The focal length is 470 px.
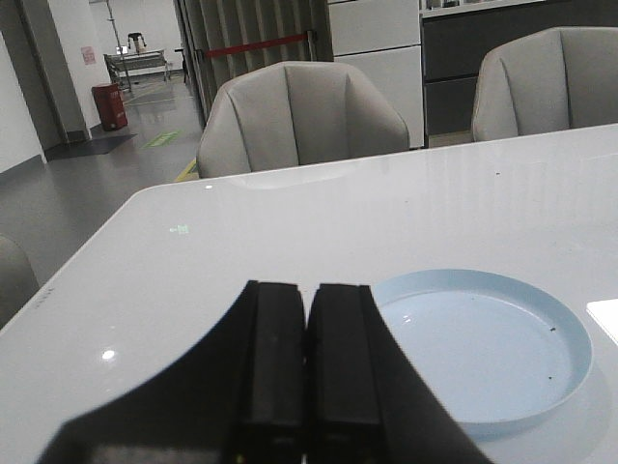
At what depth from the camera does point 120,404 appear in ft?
0.23

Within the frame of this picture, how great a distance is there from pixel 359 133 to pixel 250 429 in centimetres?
106.8

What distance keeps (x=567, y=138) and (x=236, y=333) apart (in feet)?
2.92

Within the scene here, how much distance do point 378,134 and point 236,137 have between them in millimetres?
330

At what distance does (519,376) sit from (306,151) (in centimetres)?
88.5

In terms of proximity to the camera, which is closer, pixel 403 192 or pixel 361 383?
pixel 361 383

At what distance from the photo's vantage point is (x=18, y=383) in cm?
41.7

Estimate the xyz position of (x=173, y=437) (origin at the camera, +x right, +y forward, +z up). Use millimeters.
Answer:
(-18, 63, -30)

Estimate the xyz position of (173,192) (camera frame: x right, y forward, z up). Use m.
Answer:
(-0.250, 0.868, 0.032)

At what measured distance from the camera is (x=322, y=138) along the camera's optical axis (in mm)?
1154

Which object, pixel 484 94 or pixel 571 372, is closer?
pixel 571 372

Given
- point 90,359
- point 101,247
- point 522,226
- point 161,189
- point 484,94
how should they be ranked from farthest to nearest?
point 484,94 > point 161,189 > point 101,247 > point 522,226 > point 90,359

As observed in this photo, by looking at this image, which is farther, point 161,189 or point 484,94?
point 484,94

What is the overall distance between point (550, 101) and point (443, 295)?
0.78 metres

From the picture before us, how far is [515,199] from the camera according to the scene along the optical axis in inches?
24.74

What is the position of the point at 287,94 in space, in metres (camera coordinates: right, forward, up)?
(-0.055, 1.160, 0.285)

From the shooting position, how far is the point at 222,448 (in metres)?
0.06

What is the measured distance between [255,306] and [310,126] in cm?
107.8

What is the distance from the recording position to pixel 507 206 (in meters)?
0.61

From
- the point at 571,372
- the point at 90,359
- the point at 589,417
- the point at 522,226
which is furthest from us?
the point at 522,226

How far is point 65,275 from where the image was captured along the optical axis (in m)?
0.61

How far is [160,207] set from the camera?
2.618 ft

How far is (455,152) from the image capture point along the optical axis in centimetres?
86.1
